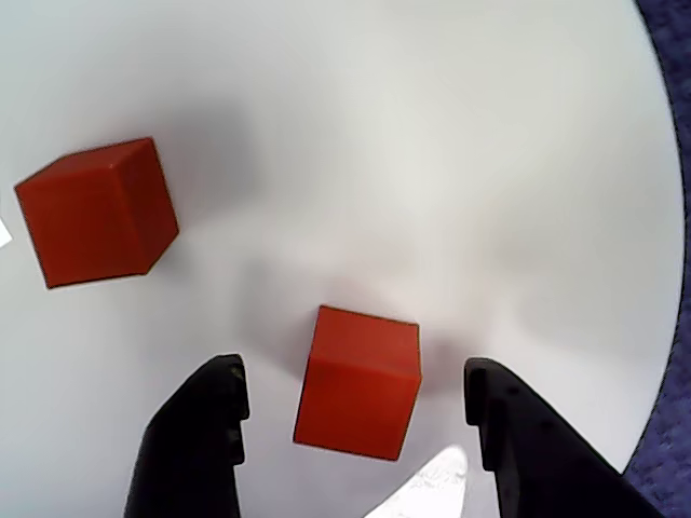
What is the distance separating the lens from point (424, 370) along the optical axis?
139 millimetres

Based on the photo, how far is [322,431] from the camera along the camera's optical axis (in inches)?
4.61

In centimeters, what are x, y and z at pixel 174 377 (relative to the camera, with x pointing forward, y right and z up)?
(14.6, -5.7, -3.2)

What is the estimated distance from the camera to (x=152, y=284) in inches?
5.38

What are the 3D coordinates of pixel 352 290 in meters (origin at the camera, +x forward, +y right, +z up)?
(0.133, -0.008, -0.008)

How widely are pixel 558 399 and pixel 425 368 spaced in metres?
0.035

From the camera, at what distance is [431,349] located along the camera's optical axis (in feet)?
0.447

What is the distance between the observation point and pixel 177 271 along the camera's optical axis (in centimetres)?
13.5

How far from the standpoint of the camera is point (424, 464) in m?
0.150

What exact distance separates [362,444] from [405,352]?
0.070 ft

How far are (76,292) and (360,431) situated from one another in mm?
85

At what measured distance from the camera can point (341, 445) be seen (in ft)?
0.387

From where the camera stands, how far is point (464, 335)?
0.134 m

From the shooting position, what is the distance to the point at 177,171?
126 millimetres

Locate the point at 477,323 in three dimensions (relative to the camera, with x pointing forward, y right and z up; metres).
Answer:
(0.133, 0.020, -0.015)
